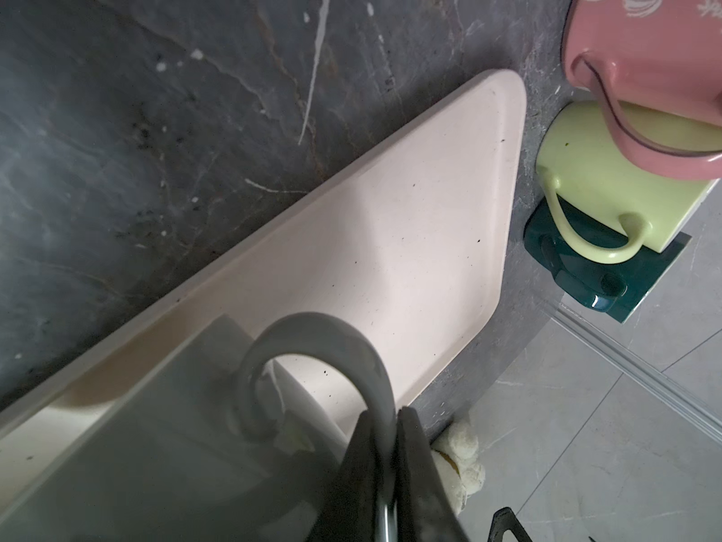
I'd like the distance from the camera to point (131, 51).
7.9cm
Say how far point (488, 187) is from point (153, 230).
19.6cm
If I'm looking through this camera, how far away is point (436, 88)?
13.8cm
